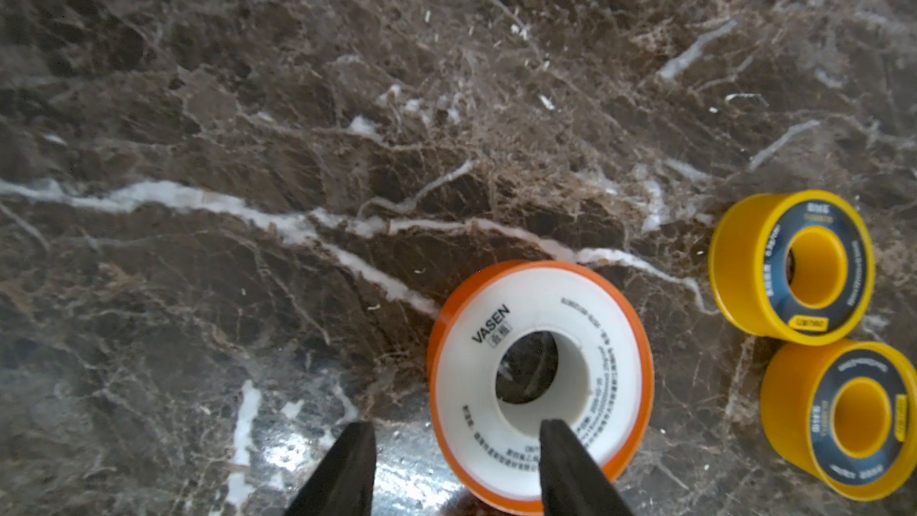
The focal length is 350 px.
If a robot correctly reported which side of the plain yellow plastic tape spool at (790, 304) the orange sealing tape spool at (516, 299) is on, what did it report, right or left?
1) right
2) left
2)
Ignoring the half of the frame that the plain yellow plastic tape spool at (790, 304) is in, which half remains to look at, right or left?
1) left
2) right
1)
